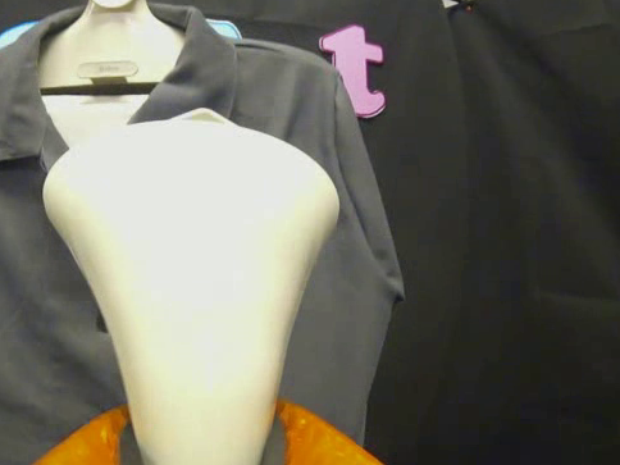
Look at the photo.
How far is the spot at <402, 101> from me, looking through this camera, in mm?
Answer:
1119 mm or so.
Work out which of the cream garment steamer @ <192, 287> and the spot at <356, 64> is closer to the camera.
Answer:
The cream garment steamer @ <192, 287>, it seems.
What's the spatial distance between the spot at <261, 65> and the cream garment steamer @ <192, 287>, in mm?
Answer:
It comes to 279 mm.
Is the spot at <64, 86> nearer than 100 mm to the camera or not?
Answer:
no
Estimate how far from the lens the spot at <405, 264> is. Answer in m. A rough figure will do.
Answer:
It's about 1.12 m away.
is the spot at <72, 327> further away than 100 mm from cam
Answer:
yes
